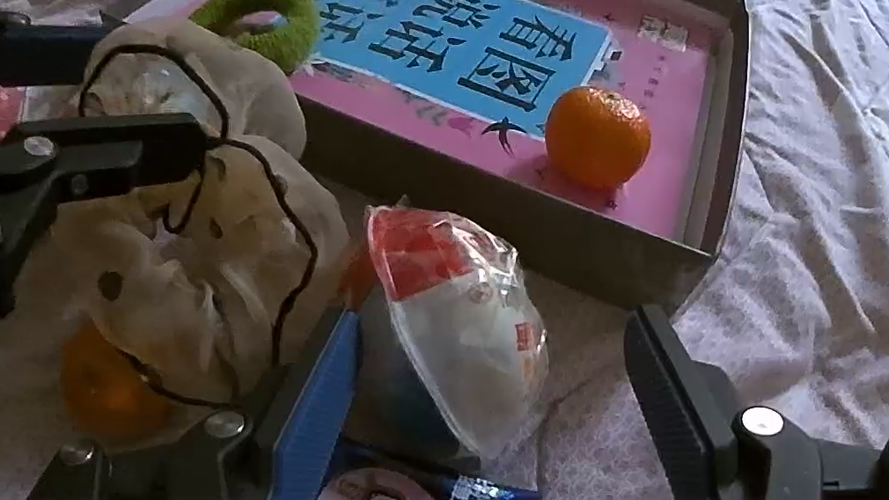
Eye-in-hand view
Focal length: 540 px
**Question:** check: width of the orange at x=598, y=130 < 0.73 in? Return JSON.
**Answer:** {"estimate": false}

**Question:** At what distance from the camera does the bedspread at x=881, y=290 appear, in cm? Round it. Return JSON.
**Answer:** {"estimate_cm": 19}

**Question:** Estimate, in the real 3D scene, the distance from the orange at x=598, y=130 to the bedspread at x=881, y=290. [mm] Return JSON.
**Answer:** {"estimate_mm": 147}

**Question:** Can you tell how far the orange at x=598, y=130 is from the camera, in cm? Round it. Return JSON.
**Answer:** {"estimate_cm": 19}

